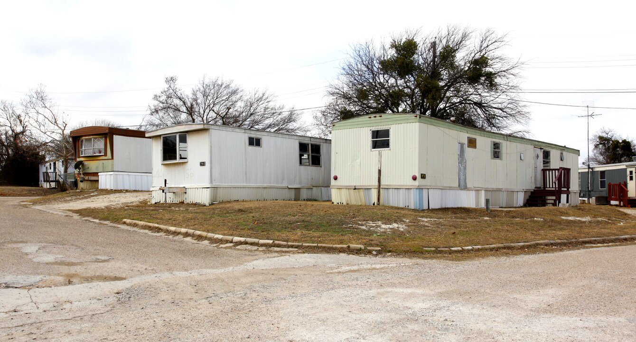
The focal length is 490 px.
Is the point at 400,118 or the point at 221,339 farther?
the point at 400,118

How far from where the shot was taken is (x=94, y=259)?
8203 millimetres

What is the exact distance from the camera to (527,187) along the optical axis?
22562 mm

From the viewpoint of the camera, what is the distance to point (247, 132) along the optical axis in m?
19.6

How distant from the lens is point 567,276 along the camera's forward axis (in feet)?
23.9

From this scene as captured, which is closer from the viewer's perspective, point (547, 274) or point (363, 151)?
point (547, 274)

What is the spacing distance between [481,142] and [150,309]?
1656 centimetres

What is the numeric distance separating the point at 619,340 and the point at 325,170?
1912 centimetres

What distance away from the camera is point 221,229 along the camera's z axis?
11594 mm

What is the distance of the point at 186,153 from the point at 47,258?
36.1 ft

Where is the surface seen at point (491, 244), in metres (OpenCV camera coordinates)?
(3.82, 1.62, 10.73)

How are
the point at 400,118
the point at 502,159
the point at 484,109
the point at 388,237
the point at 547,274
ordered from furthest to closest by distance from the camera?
the point at 484,109 → the point at 502,159 → the point at 400,118 → the point at 388,237 → the point at 547,274

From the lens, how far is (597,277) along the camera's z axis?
284 inches

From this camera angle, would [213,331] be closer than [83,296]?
Yes

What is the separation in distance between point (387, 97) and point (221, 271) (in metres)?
24.6

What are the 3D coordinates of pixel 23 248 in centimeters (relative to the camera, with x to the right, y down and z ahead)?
(-543, 142, 899)

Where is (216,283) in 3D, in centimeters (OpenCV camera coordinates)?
(-139, 155, 669)

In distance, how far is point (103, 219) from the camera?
1427 centimetres

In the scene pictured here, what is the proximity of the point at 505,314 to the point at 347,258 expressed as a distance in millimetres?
4213

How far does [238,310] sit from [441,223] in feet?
29.8

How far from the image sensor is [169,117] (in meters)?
41.5

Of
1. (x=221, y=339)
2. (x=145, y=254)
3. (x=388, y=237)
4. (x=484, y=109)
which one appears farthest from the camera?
(x=484, y=109)

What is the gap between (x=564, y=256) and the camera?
9609mm
